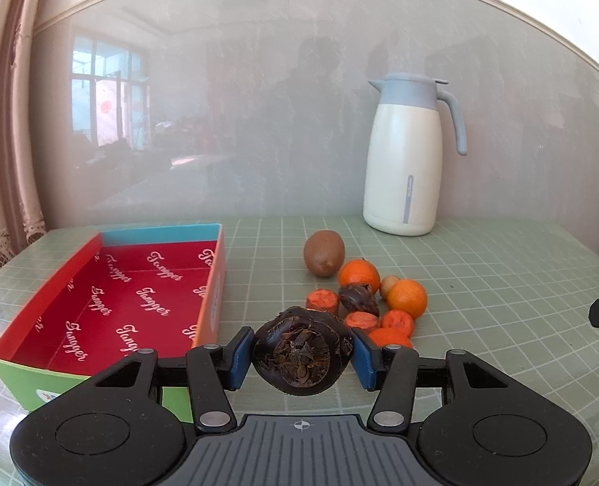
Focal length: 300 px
| pixel column 138, row 133 distance to camera | 48 cm. |
| pixel column 215, row 84 distance from viewpoint | 46 cm. |
| pixel column 372, row 216 range from camera | 46 cm. |
| farther one between pixel column 233, row 383 and pixel column 475, row 276 | Pixel column 475, row 276. |
| measured distance pixel column 475, row 276 to pixel column 491, row 171 | 34 cm. |
| pixel column 491, row 171 depth (from camera) | 53 cm. |
| pixel column 61, row 352 camera depth | 19 cm. |
